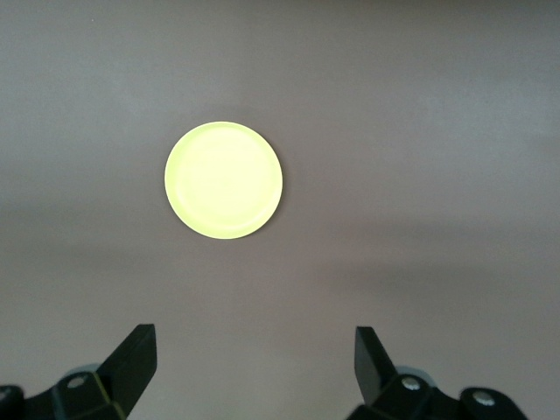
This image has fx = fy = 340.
Any yellow plate in view? True or false? Answer: true
I want to know how far the spot at (400, 202) is from the camera. Answer: 549 mm
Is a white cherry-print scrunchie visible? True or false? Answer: false
